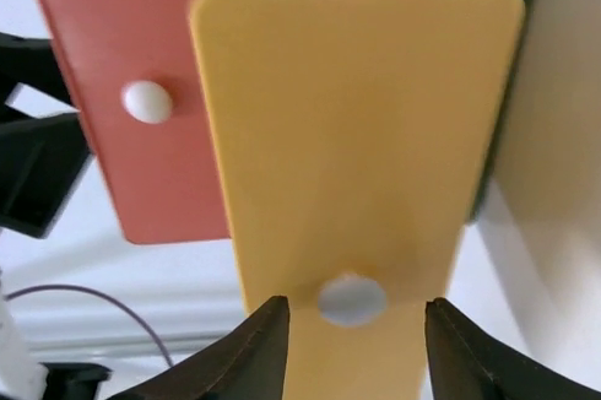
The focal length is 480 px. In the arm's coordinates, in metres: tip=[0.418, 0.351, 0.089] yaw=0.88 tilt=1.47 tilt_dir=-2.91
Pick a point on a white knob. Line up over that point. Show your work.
White knob: at (353, 298)
Where the gripper would land: (356, 305)
Offset right in the image ≈ 0.005 m
Offset up in the image ≈ 0.004 m
Image right, in the arm's axes = (cos(yaw), sin(yaw)) = (cos(0.88), sin(0.88)) = (0.637, 0.771)
Image up, in the arm's axes = (-sin(yaw), cos(yaw)) = (-0.771, 0.637)
Move = offset right × image right + offset up × image up = 0.005 × (0.637, 0.771) + 0.004 × (-0.771, 0.637) = (0.000, 0.006) m
New position = tip + move = (0.418, 0.351) + (0.000, 0.006) = (0.418, 0.357) m
Length of the move = √(0.000² + 0.006²) = 0.006 m
Already lined up (within 0.02 m)? 0.006 < 0.02, so yes
